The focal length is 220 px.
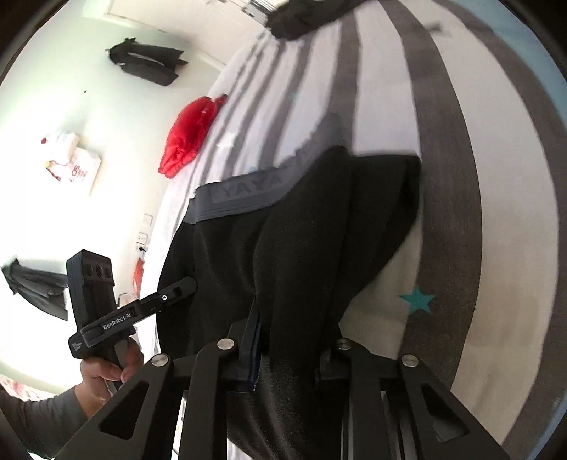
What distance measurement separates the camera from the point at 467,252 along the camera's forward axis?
0.093 meters

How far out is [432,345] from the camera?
0.094 m

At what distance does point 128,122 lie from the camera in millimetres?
1366

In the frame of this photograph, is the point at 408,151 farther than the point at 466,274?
Yes

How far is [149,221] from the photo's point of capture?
1648mm

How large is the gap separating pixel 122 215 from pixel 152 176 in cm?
43.9

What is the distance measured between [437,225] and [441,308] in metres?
0.050

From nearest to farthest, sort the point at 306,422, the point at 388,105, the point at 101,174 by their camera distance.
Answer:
the point at 306,422, the point at 388,105, the point at 101,174

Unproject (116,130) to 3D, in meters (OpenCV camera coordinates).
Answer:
(-1.471, -1.029, 1.300)

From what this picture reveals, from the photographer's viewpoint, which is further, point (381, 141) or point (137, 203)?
point (137, 203)

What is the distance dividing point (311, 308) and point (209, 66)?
2881 mm

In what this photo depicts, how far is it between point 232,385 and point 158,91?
2.462 meters

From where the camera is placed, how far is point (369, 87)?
0.550 ft

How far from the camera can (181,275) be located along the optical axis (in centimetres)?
21.4

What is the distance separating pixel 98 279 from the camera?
0.665 feet

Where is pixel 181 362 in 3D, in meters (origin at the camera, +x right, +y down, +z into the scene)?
(-0.039, 0.045, 0.070)

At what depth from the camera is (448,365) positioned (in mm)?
83

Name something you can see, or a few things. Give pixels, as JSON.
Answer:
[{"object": "grey waistband", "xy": [248, 191]}]
